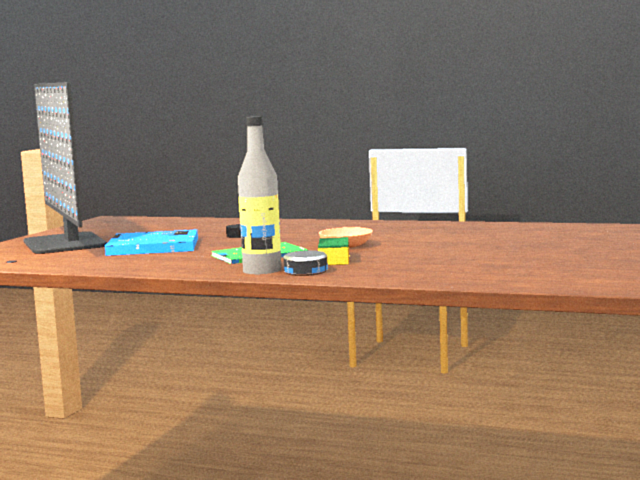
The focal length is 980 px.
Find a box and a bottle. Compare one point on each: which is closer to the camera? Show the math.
Box: pixel (152, 242), depth ≈ 218.6 cm
Bottle: pixel (259, 206), depth ≈ 187.9 cm
Compare the depths: 187.9 < 218.6
Answer: bottle
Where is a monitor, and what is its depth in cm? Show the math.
Pixel: (60, 171)
Opposite edges: (47, 83), (65, 251)
Size in the image = sqrt((65 - 47)^2 + (251 - 83)^2) = 169 px
Real size ≈ 40.0 cm
Depth = focal length * real size / size in the image = 980 * 40.0 / 169 = 232.0 cm
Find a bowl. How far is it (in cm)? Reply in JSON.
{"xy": [355, 234], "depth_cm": 221.1}
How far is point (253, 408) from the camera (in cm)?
355.3
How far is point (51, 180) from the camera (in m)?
2.42
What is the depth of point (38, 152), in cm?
336.7
